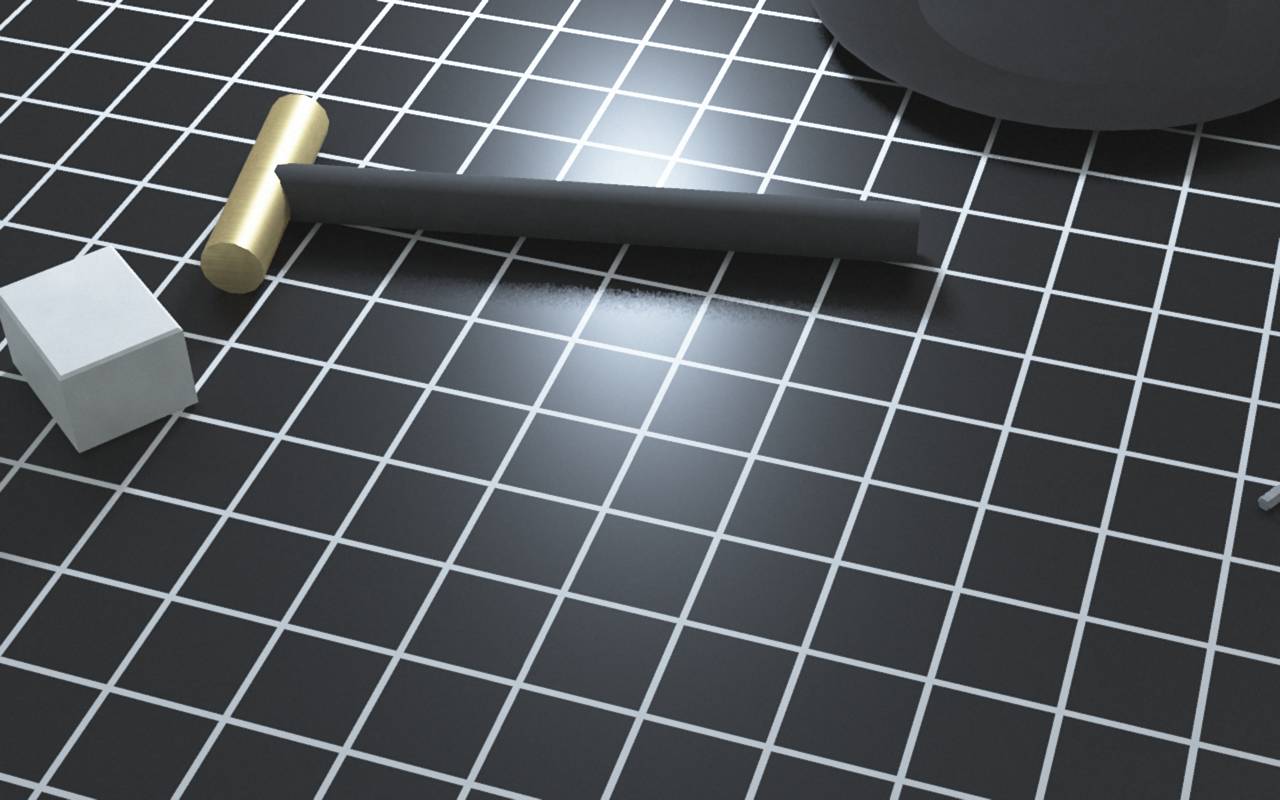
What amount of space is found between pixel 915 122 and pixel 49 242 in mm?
390

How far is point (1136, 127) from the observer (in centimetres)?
91.9

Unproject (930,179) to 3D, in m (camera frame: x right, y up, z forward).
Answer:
(0.129, 0.098, 0.919)

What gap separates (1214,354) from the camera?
0.827 metres

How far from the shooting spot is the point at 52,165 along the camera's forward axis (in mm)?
939

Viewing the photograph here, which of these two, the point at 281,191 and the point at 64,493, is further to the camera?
the point at 281,191

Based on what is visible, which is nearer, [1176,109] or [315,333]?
[315,333]

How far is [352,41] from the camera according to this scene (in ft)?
3.323

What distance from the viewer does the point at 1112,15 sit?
1.011 meters

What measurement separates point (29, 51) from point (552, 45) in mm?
255

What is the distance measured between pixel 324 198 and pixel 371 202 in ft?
0.067

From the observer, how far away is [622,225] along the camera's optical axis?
0.871 m

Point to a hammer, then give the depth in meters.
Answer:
[521,208], 0.874 meters

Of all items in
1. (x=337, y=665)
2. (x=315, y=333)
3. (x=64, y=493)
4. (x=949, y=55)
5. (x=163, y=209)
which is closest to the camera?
(x=337, y=665)

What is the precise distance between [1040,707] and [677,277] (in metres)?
0.262

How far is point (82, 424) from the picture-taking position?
0.787 meters

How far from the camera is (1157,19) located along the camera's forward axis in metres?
1.007

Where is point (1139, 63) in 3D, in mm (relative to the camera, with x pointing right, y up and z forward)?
(235, 159, 978)
